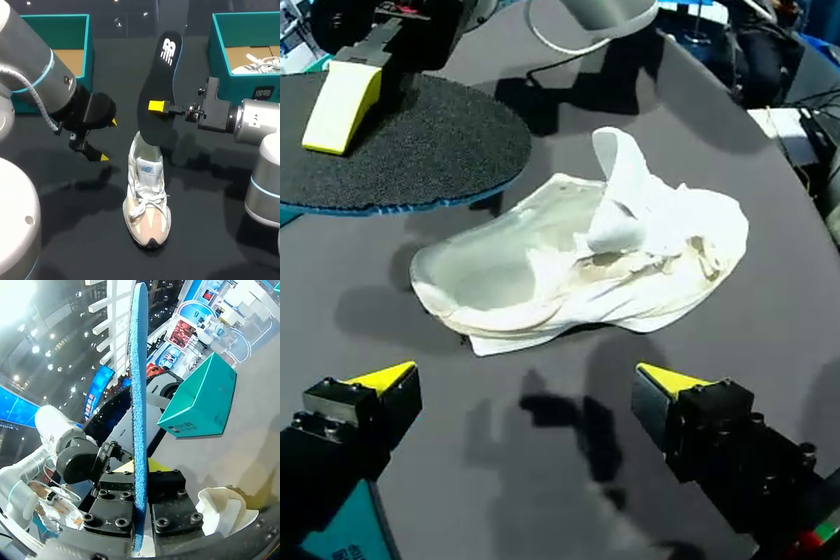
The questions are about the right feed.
<question>Report the depth value at the surface at 720,368. Use cm. No need to be exact. Return JSON.</question>
<answer>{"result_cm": 24}</answer>
<question>quick check: the shoe located at 584,256 or the insole located at 419,147 closer to cam? Return JSON.</question>
<answer>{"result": "insole"}</answer>
<question>Calculate the distance from the shoe located at 584,256 to the surface at 435,252. Use cm. No need to be exact. Return JSON.</question>
<answer>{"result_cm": 10}</answer>
<question>I'd like the distance from the camera to the surface at 540,33. Use cm. No need to be exact. Return JSON.</question>
<answer>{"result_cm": 47}</answer>
<question>Say the depth of the surface at 603,132. Use cm. No need to be exact. Return JSON.</question>
<answer>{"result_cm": 14}</answer>
<question>What's the camera's distance to the surface at 473,382 (cm)? No need to be exact. Return JSON.</question>
<answer>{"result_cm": 26}</answer>
<question>I'm wondering how far the surface at 473,382 is from the insole located at 419,147. Use cm. No need to be exact. Return JSON.</question>
<answer>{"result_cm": 22}</answer>
<question>camera distance: the surface at 435,252 less than the surface at 598,344? Return JSON.</question>
<answer>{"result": true}</answer>
